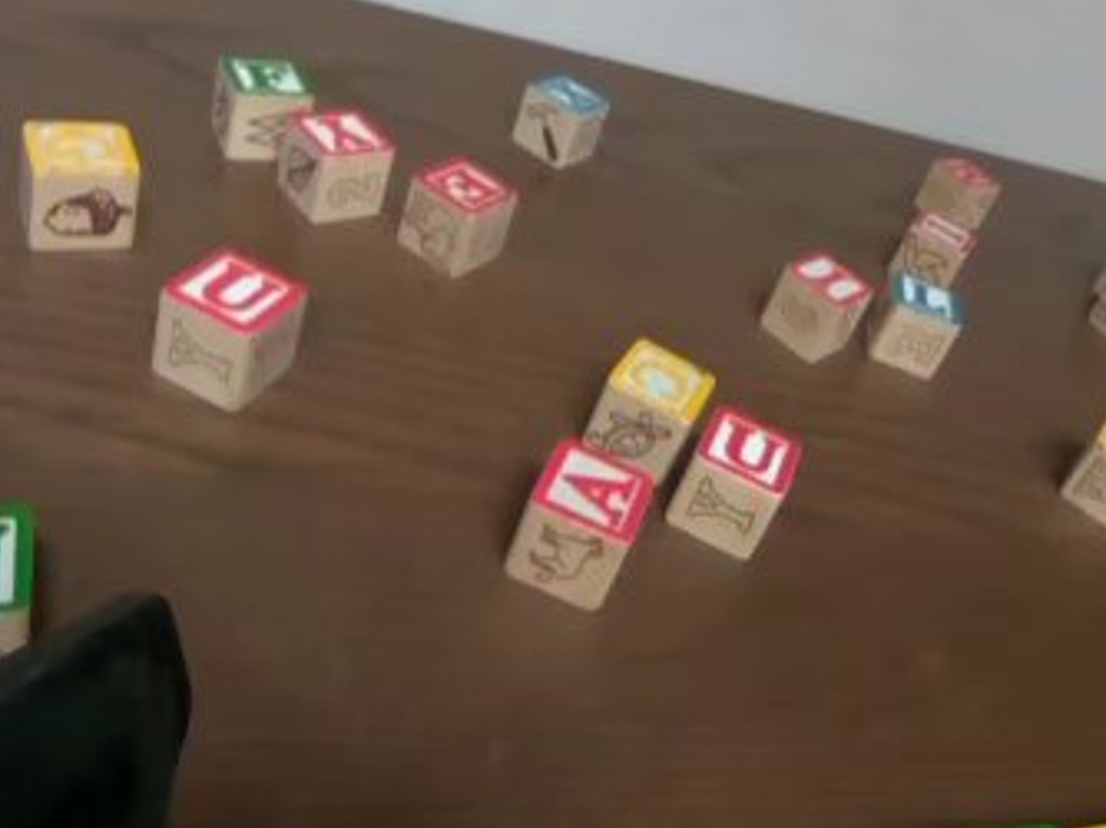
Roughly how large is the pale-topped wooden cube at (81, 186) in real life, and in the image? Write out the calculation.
Real size ~ 4.1 cm
Edges: (81, 124), (81, 250)
Apparent size = 250 - 124 = 126 px
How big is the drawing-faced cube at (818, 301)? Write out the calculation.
Real size ~ 4.0 cm
Edges: (792, 348), (840, 264)
Apparent size = sqrt((840 - 792)**2 + (348 - 264)**2) = 97 px
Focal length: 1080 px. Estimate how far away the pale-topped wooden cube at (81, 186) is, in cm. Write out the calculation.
Depth = focal length * real size / apparent size = 1080 * 4.1 / 126 = 35.1 cm
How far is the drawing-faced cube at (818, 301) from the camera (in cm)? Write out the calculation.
Depth = focal length * real size / apparent size = 1080 * 4.0 / 97 = 44.5 cm
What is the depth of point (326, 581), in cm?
28.1
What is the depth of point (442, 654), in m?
0.276
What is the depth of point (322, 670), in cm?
26.1
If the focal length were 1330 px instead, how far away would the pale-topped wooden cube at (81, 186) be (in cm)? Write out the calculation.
Depth = focal length * real size / apparent size = 1330 * 4.1 / 126 = 43.3 cm
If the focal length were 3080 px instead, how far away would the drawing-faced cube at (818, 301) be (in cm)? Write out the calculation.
Depth = focal length * real size / apparent size = 3080 * 4.0 / 97 = 127.0 cm
